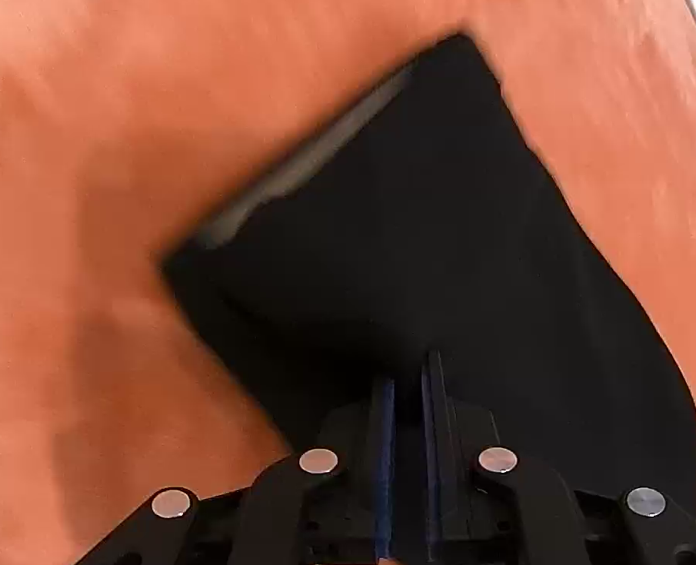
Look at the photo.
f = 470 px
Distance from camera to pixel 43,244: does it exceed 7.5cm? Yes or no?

yes

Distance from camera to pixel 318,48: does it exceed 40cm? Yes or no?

no

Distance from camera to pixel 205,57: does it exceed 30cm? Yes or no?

no

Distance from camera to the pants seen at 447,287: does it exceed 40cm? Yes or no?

no

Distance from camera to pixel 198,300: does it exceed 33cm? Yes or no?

no

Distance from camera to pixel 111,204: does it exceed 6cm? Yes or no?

yes

